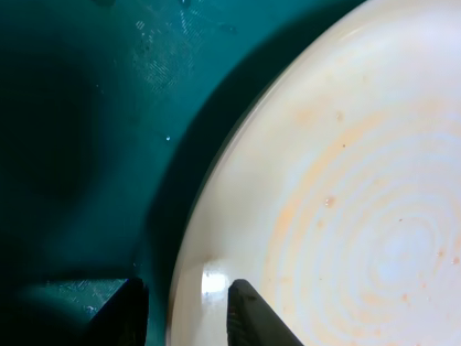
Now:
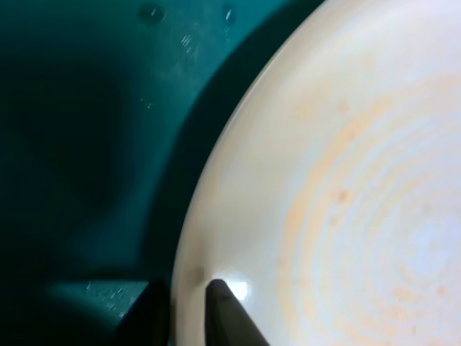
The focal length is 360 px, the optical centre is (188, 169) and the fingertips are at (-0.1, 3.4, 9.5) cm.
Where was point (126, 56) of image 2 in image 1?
[78, 41]
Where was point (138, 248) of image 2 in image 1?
[104, 247]
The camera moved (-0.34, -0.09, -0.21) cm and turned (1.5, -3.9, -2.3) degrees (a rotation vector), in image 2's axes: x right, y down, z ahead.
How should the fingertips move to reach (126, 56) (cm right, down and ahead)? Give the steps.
Same point in image 1: (78, 41)
Lens distortion: small
Corrected for the turn = (78, 41) rotated by (-1.5, 3.9, 2.3) degrees = (110, 50)
Disparity in x = 110 − 126 = -16 px
Pixels from centre = 110 − 188 = -78 px
Depth = (focal length × move right − pixels from centre × move ahead) ÷ disparity = (360 × (-0.34) − (-78) × (-0.21)) ÷ (-16) = (-122.4 − 16.38) ÷ (-16) = -138.78 ÷ (-16) = 8.7 cm
Right of the camera = (x − centre x) × depth ÷ focal length = (126 − 188) × 8.7 ÷ 360 = -1.5 cm
Down from the camera = (y − centre y) × depth ÷ focal length = (56 − 169) × 8.7 ÷ 360 = -2.7 cm
From the fingertips = (right, down, depth) − fingertips = (-1.5, -2.7, 8.7) − (-0.1, 3.4, 9.5) = (-1.4, -6.1, -0.8) cm
If I closed now, would that point be between the fingertips? no
